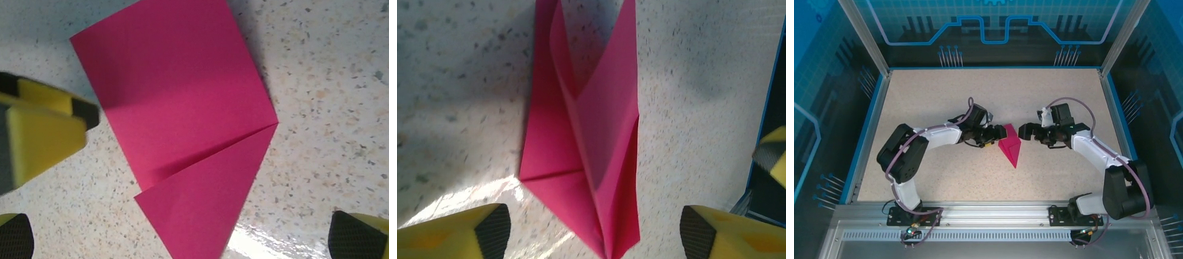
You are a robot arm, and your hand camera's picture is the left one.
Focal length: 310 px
### Follow the gripper's pointing line: does it get within 2 inches of the paper at (183, 126)?
Yes

### What distance separates the paper at (183, 126) from the camera? Report lengths in inches. Just the number.
7.4

